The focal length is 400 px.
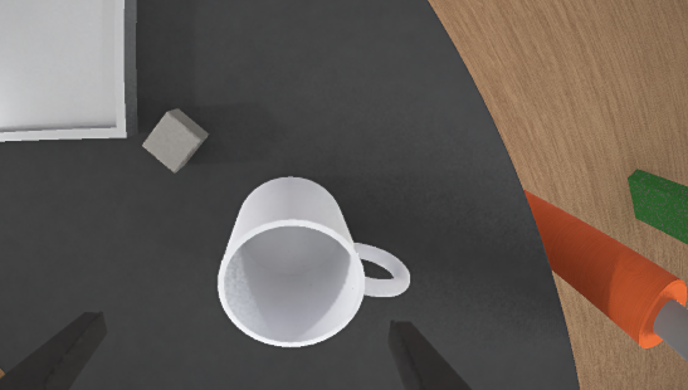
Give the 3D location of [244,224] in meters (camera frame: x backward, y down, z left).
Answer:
(-0.200, 0.015, 0.051)

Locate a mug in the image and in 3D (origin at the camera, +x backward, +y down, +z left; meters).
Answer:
(298, 266), at (-0.280, 0.051, 0.032)

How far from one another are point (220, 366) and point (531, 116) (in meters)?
1.309

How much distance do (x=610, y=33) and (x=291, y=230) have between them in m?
1.605

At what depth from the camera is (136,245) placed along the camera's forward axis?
0.863 ft

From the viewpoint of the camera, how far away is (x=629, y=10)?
48.37 inches

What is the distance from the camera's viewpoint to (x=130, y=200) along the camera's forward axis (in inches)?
9.97

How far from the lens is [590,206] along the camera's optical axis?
142.7 cm

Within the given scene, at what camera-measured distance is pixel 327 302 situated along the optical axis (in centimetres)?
23.3

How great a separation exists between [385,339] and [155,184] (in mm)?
217

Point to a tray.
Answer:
(39, 40)

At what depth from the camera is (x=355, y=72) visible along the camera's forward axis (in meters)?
0.252

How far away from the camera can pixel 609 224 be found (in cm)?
147.1

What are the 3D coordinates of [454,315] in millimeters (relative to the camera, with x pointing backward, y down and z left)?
(-317, 100, -95)

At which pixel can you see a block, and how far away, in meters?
(175,140), 0.221 meters

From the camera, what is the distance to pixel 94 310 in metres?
0.273

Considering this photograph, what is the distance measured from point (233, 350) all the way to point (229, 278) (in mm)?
125
